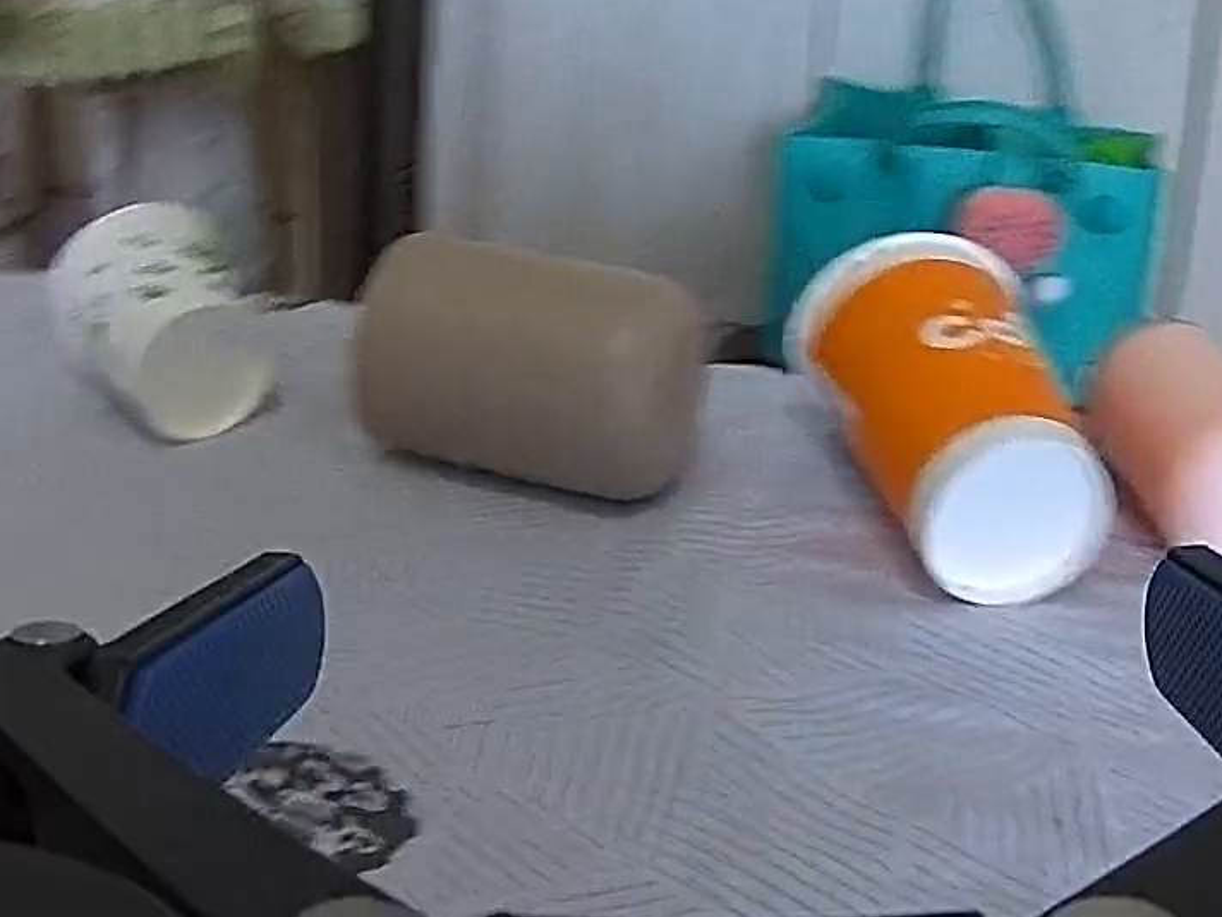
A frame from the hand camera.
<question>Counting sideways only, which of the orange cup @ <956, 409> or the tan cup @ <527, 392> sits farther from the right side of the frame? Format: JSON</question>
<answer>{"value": "the tan cup"}</answer>
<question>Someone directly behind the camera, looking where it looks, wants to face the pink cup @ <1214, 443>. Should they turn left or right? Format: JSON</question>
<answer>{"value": "right"}</answer>
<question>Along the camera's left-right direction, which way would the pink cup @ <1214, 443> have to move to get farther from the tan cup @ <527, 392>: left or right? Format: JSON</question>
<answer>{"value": "right"}</answer>
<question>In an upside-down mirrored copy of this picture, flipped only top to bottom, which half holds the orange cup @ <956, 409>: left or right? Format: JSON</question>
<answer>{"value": "right"}</answer>
